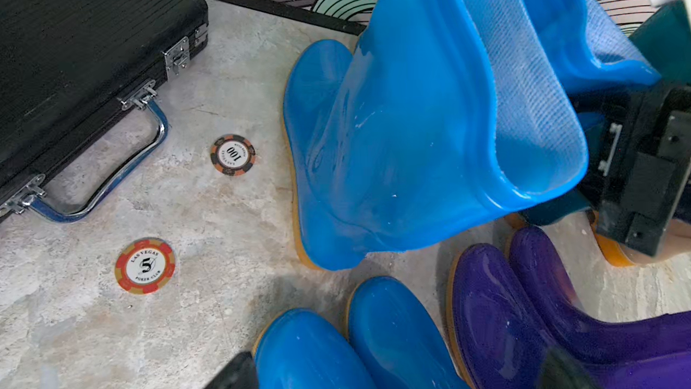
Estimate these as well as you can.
Compared with the black latched case at (34,21), is the metal handle further right or left in the photo? right
Direction to move the red poker chip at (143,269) so it's aligned with the gripper (right/left, image frame)? right
Picture the gripper moving 10 centimeters forward the way it points: would its fingertips end up short of the black latched case at (34,21)? Write 1 for yes and 0 for no. 1
On screen, must the red poker chip move down or up to reach the metal handle? up
